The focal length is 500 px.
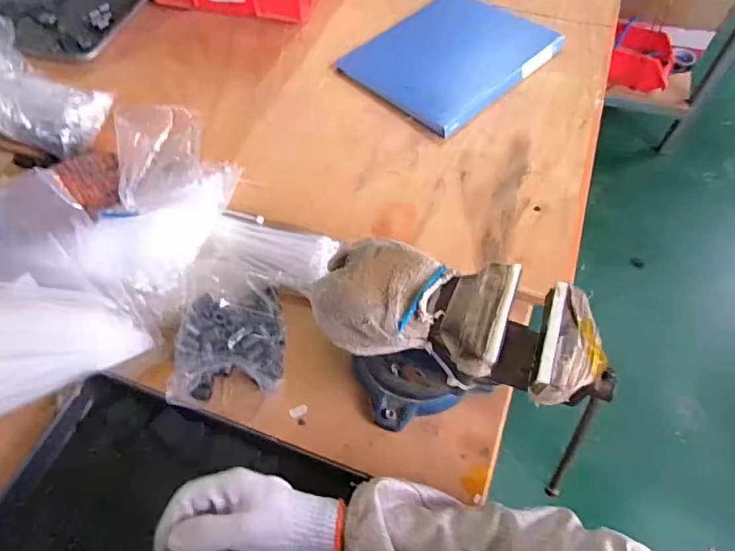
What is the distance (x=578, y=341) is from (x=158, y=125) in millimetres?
593

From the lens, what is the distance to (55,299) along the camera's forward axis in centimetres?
60.2

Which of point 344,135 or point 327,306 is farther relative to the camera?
point 344,135

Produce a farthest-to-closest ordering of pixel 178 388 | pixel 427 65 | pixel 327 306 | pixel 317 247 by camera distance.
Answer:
pixel 427 65
pixel 317 247
pixel 178 388
pixel 327 306

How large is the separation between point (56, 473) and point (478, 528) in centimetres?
41.3

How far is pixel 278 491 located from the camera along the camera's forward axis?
422 millimetres

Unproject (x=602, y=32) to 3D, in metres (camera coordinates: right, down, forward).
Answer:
(0.403, -0.418, 0.858)

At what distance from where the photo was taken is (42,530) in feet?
1.56

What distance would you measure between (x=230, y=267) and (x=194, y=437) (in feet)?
0.65

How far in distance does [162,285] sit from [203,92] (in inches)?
14.23

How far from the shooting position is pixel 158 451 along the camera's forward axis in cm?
51.3

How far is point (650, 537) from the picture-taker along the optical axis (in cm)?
165.0

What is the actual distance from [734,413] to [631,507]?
535 millimetres

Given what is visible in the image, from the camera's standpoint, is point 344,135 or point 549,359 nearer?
point 549,359

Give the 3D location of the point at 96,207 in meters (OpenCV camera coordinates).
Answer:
(-0.344, -0.087, 0.634)

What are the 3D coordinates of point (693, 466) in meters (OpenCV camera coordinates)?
(0.971, 0.569, 1.490)

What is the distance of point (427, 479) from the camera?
49.8 cm

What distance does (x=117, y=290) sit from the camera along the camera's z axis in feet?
1.93

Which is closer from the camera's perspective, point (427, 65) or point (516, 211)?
point (516, 211)

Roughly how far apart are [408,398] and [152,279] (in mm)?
330

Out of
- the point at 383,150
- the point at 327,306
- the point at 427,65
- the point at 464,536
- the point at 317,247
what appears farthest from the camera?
the point at 427,65

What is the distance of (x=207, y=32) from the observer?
2.843 ft

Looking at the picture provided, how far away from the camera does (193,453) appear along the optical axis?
511 mm
